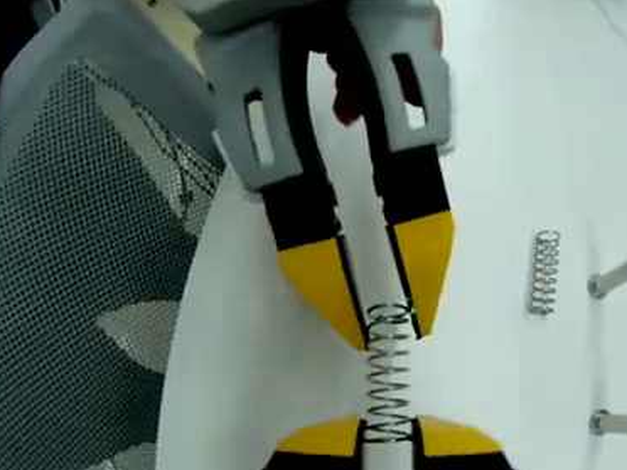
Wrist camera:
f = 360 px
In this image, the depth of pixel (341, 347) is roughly 7.5 in.
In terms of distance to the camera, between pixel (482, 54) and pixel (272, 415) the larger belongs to pixel (482, 54).
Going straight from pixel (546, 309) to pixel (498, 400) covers 2.4 in.
